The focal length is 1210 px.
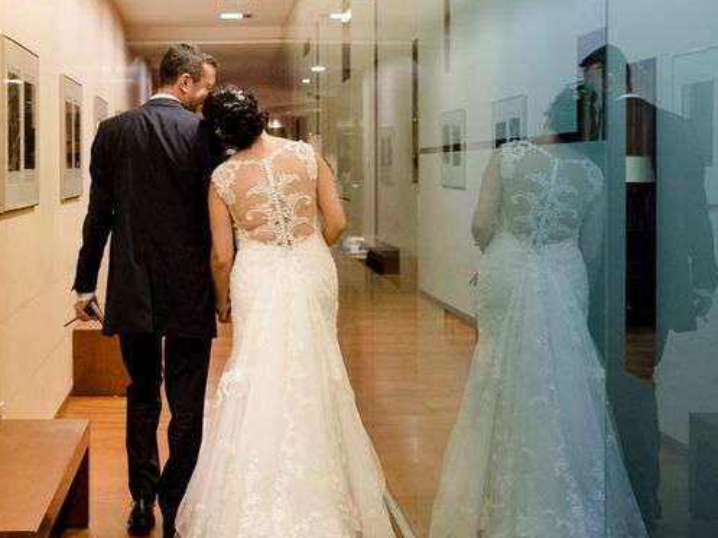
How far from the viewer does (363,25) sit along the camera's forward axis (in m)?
5.45

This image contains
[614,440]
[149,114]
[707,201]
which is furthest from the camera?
[149,114]

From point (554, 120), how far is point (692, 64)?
0.81 meters

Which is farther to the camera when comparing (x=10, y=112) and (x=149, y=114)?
(x=10, y=112)

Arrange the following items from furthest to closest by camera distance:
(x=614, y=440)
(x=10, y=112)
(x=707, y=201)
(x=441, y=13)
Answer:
1. (x=10, y=112)
2. (x=441, y=13)
3. (x=614, y=440)
4. (x=707, y=201)

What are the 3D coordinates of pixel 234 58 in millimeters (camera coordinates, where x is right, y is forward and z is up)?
(-967, 9407, 1636)

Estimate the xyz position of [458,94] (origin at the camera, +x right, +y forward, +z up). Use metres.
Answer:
(0.28, 3.36, 0.48)

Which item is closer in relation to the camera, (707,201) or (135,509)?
(707,201)

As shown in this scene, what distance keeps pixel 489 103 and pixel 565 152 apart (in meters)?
0.68

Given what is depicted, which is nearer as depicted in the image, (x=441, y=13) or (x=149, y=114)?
(x=441, y=13)

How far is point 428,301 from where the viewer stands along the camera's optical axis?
389cm

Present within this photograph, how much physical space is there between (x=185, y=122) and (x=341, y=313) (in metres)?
2.39

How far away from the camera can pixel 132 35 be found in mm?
10087

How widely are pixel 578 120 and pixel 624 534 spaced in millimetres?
741

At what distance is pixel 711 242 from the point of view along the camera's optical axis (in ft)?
4.94

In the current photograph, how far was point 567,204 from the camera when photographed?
92.3 inches

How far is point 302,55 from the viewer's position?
8199mm

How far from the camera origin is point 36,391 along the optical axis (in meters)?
6.19

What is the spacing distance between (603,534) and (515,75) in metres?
1.05

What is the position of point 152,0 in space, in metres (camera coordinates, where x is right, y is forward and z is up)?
(-1.66, 9.74, 2.16)

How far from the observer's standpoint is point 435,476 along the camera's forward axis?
12.5 ft

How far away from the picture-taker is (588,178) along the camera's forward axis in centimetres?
214

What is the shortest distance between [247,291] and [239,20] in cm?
578
